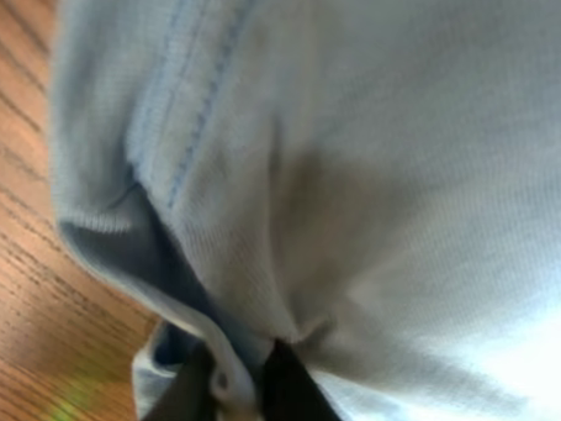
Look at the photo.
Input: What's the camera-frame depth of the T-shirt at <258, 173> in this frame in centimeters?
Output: 7.1 cm
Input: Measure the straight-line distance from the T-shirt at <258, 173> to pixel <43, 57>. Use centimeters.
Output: 4.0 cm
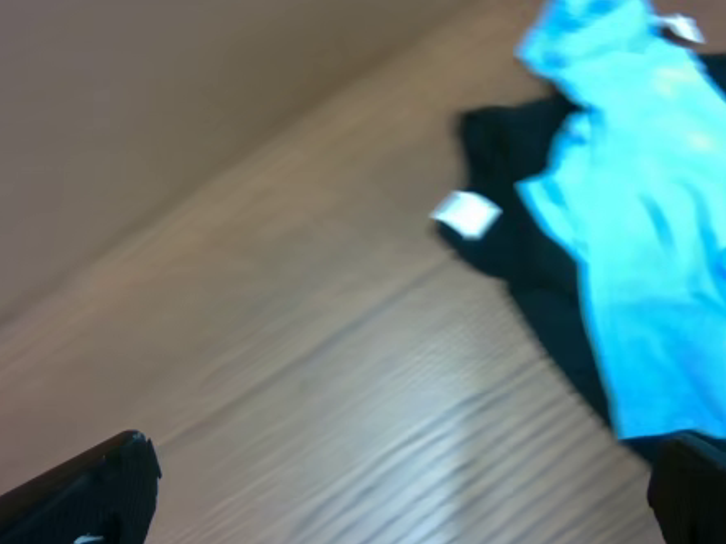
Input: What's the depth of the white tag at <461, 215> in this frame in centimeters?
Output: 34.4 cm
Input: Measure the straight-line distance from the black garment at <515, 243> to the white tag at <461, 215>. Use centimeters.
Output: 3.9 cm
